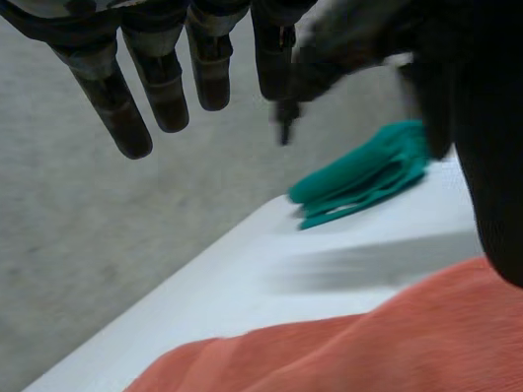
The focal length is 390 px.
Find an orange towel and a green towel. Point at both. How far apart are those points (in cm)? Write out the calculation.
Orange towel: at (469, 374), depth ≈ 20.5 cm
Green towel: at (390, 163), depth ≈ 54.5 cm
Gap in the image plane ≈ 18.7 cm
Depth gap = 54.5 - 20.5 = 34.0 cm
Total distance = √(gap in the image plane² + depth gap²) = √(18.7² + 34.0²) = 38.8 cm
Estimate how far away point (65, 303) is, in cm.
61.6
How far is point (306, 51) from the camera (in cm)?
27.6
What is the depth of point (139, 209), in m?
0.725
